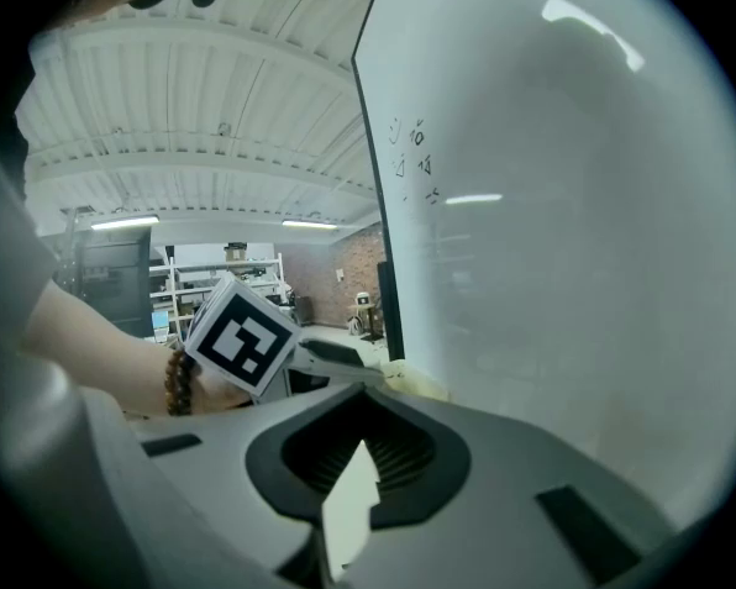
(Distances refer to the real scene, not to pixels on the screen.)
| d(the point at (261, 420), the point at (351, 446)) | 0.056 m |
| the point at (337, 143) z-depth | 1.918 m |
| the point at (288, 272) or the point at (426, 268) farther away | The point at (288, 272) |
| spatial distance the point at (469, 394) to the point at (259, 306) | 0.209 m |
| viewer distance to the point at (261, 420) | 0.063 m |
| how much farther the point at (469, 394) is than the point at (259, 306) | 0.040 m |
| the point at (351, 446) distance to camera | 0.090 m |
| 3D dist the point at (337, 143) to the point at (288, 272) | 3.901 m |
